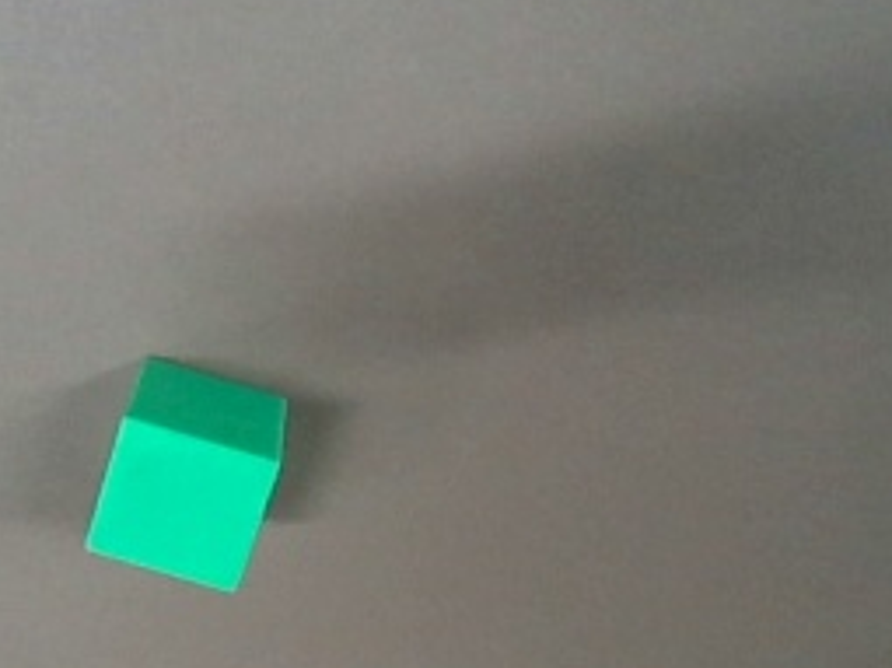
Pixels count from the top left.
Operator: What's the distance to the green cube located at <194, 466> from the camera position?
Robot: ~28.2 cm.
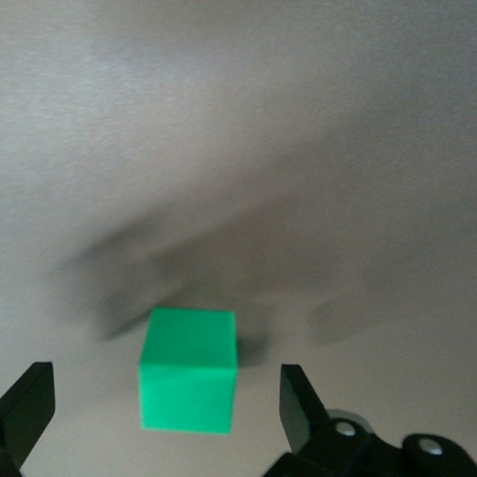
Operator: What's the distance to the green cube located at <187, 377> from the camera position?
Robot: ~13.5 cm.
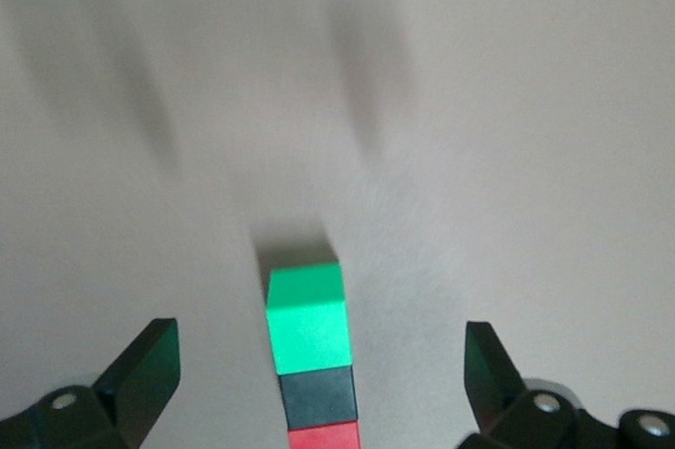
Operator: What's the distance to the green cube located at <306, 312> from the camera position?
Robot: ~19.4 cm.
